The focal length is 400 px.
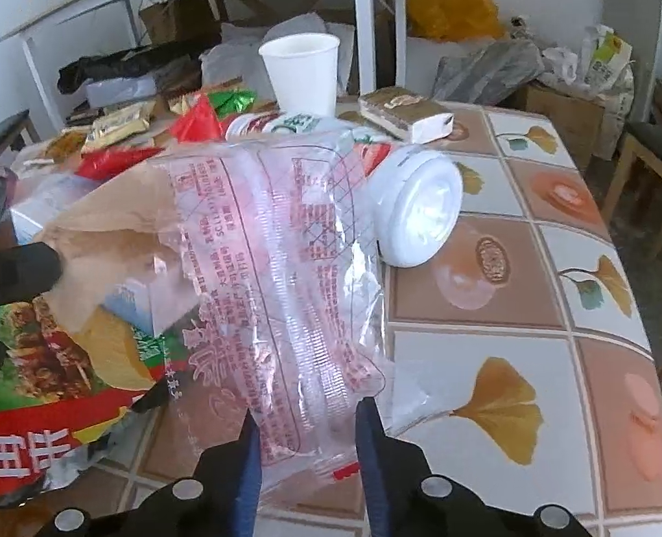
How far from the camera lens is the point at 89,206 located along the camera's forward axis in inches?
5.52

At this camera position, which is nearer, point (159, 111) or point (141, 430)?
point (141, 430)

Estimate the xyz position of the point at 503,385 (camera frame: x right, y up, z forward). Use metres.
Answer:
(0.079, -0.051, 0.164)

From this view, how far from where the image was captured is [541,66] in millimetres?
1048

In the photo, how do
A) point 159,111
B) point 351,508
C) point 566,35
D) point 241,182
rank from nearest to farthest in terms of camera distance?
point 241,182 < point 351,508 < point 159,111 < point 566,35

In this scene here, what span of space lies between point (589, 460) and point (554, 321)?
79 millimetres

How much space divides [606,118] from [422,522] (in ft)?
5.236

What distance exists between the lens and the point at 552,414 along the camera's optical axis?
0.494 ft

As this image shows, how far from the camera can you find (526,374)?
16.7 cm

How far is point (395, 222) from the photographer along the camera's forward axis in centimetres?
18.6

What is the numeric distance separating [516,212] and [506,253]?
2.01 inches

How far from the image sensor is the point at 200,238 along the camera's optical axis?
9.9 centimetres

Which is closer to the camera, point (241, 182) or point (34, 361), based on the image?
point (241, 182)

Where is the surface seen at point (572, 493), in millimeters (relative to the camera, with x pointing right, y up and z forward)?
(102, -88, 122)

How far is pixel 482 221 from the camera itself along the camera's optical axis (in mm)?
254

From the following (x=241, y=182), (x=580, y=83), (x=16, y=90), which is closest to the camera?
(x=241, y=182)

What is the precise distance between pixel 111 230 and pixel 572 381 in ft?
0.702

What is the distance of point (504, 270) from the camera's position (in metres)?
0.219

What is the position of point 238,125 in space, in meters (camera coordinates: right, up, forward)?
(-0.067, 0.108, 0.280)

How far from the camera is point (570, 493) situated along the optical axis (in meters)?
0.123

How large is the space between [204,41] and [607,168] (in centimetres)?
159.6

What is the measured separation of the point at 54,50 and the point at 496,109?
1830 mm

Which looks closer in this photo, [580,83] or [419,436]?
[419,436]
